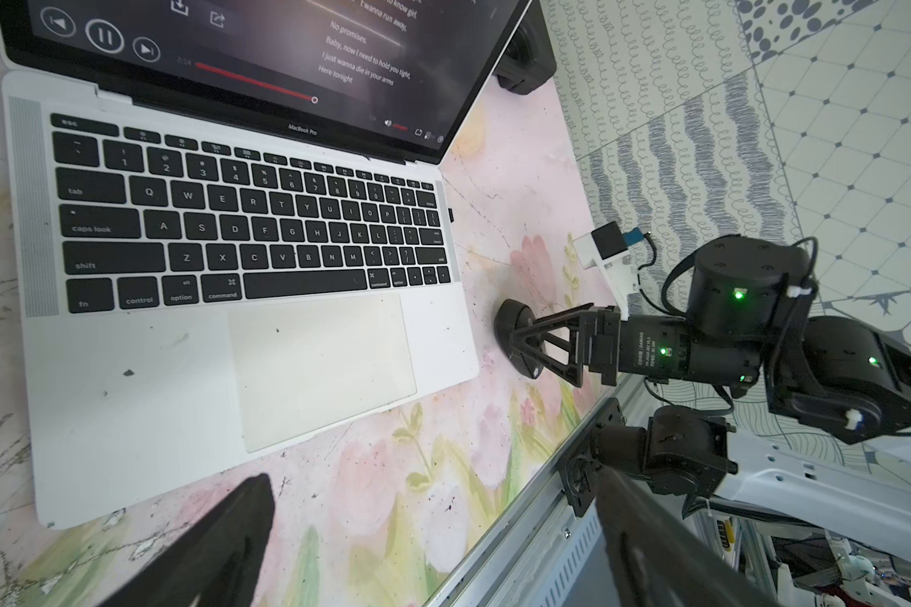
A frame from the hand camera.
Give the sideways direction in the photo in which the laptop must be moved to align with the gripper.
right

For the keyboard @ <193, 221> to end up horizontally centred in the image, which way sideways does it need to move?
right

